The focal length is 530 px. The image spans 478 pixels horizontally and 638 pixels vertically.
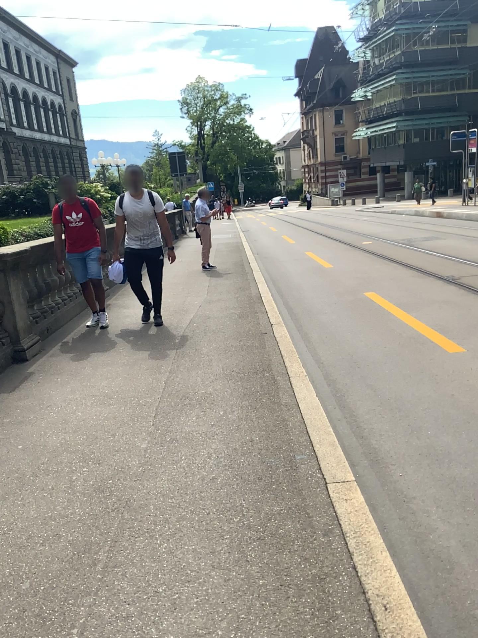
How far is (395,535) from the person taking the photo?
2.39m

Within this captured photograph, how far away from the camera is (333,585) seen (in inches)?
78.7

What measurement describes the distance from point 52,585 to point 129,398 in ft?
7.03

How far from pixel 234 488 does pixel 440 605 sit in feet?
3.67

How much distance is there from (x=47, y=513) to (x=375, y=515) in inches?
63.8

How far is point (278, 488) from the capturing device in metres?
2.73

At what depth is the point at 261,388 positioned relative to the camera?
4.23m

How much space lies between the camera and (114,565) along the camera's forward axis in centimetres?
219

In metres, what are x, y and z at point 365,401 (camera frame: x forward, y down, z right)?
(4.06, 0.69, 0.99)

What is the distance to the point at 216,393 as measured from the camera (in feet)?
13.8

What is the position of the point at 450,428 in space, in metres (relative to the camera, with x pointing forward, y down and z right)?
(3.51, 0.77, 1.41)

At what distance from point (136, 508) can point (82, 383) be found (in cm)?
223

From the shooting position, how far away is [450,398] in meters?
4.05

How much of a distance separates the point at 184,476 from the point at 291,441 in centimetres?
73

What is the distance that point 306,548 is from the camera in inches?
87.8

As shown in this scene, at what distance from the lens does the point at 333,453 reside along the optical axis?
306cm

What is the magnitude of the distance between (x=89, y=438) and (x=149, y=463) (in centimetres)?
61

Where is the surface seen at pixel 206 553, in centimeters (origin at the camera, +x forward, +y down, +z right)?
(224, 102, -13)
